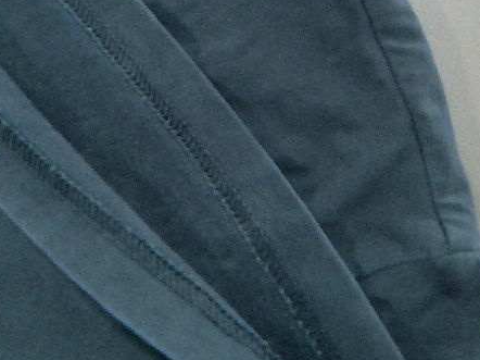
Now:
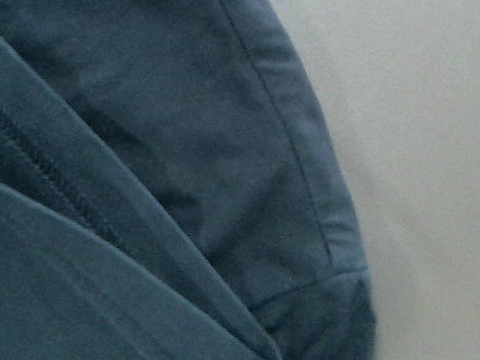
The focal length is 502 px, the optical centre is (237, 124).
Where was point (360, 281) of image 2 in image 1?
[478, 261]
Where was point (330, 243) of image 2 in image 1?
[445, 222]
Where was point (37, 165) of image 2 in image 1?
[167, 123]
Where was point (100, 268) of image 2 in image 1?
[221, 224]
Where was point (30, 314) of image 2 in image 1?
[151, 261]
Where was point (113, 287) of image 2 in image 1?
[232, 244]
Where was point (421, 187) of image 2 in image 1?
out of view
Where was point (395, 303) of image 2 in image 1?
out of view
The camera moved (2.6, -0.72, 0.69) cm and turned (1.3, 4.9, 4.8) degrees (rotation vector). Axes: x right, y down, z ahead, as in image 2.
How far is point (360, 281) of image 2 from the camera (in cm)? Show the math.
Match in image 1: (478, 261)
Lens distortion: small
Corrected for the turn = (478, 261) rotated by (-1.3, -4.9, -4.8) degrees = (439, 250)
Disparity in x = 439 - 360 = 79 px
Pixels from centre = 439 - 237 = 202 px
Depth = (focal length · move right - pixels from centre · move ahead) / disparity = (502 · 2.6 - 202 · 0.69) / 79 = (1305.2 - 139.38) / 79 = 1165.82 / 79 = 14.8 cm
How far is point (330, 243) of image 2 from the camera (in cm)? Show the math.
Match in image 1: (445, 222)
Lens distortion: small
Corrected for the turn = (445, 222) rotated by (-1.3, -4.9, -4.8) degrees = (405, 215)
Disparity in x = 405 - 330 = 75 px
Pixels from centre = 405 - 237 = 168 px
Depth = (focal length · move right - pixels from centre · move ahead) / disparity = (502 · 2.6 - 168 · 0.69) / 75 = (1305.2 - 115.92) / 75 = 1189.28 / 75 = 15.9 cm
